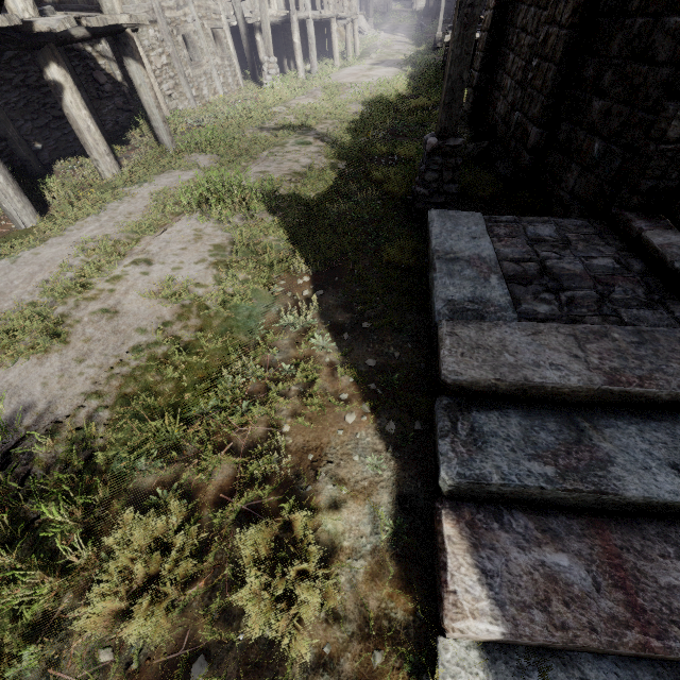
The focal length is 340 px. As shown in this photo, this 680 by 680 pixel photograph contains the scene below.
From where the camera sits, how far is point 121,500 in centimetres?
280

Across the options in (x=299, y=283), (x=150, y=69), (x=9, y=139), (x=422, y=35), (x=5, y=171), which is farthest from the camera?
(x=422, y=35)

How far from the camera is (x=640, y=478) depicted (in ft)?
7.41

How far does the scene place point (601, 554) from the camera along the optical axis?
217cm

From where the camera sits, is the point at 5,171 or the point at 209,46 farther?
the point at 209,46

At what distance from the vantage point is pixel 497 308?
3250 mm

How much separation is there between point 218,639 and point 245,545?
0.53 metres

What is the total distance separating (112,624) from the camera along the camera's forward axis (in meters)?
2.22

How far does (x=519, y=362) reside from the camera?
2691 millimetres

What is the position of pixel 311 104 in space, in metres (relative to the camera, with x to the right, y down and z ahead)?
(-1.02, -8.52, 12.30)

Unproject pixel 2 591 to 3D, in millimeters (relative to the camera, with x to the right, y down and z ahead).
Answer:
(-2151, 1602, 2168)

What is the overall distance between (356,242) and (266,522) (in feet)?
13.8

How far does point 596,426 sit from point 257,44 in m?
24.2

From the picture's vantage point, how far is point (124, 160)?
805 cm

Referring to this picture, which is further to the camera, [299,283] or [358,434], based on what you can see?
[299,283]

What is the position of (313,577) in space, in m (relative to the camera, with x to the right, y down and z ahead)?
(-0.18, 1.68, 2.41)

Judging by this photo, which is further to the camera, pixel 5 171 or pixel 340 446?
pixel 5 171

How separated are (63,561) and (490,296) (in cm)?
411

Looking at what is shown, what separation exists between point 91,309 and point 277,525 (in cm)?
352

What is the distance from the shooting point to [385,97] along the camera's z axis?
42.3 ft

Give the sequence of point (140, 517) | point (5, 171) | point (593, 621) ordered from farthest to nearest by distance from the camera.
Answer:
point (5, 171) > point (140, 517) > point (593, 621)

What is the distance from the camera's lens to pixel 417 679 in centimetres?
202

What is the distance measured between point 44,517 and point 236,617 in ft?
5.38
